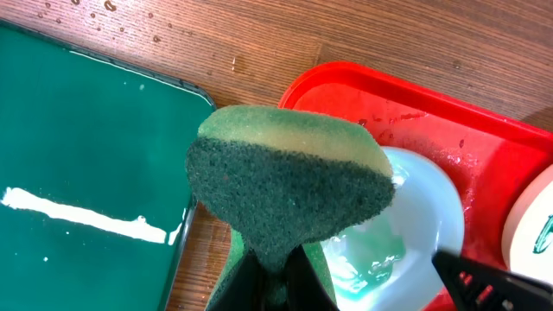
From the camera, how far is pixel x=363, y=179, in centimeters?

7.0 cm

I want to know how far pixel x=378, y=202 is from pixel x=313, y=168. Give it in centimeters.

2.1 cm

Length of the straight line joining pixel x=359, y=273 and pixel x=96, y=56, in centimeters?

28.4 cm

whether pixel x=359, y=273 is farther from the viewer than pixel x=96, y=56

yes

